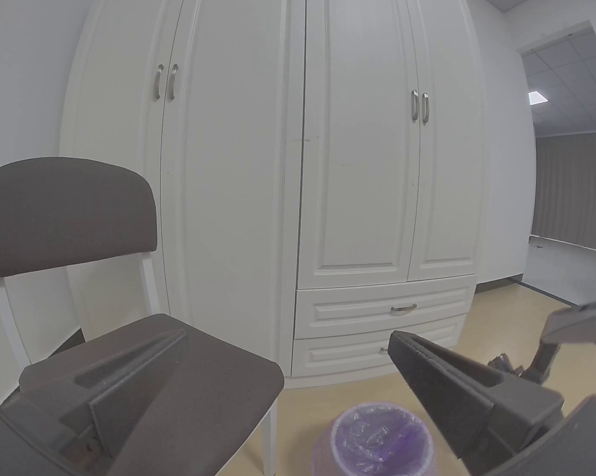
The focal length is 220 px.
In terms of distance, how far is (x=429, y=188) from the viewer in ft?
2.268

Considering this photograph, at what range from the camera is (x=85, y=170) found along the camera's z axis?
31.3 cm

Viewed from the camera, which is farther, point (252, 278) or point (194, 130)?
point (252, 278)

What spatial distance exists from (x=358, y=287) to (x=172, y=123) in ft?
2.463

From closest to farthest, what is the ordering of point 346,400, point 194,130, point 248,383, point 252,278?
point 248,383
point 194,130
point 252,278
point 346,400

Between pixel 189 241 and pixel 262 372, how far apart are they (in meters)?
0.414

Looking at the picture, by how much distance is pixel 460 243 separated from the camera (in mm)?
765

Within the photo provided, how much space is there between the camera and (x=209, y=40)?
0.475 meters

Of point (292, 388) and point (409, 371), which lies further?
point (292, 388)

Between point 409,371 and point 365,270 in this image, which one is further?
point 365,270

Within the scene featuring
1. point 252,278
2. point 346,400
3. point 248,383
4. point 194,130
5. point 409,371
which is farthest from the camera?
point 346,400

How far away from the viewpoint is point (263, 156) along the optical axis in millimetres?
581

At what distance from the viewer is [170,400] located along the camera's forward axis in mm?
256

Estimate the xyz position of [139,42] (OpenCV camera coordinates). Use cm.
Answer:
(-48.2, -59.8, 43.0)

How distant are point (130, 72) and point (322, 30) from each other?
0.603 meters

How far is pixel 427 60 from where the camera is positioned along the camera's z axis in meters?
0.592

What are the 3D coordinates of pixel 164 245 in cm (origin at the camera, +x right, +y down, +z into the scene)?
(-38.8, 2.5, 58.3)

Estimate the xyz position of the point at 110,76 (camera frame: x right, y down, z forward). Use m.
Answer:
(-0.570, -0.491, 0.437)

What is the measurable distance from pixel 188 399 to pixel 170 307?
433 mm

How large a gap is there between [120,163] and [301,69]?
59.7 cm

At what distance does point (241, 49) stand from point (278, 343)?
3.056 feet

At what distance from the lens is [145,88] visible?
0.474 metres

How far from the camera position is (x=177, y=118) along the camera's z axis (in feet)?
1.688
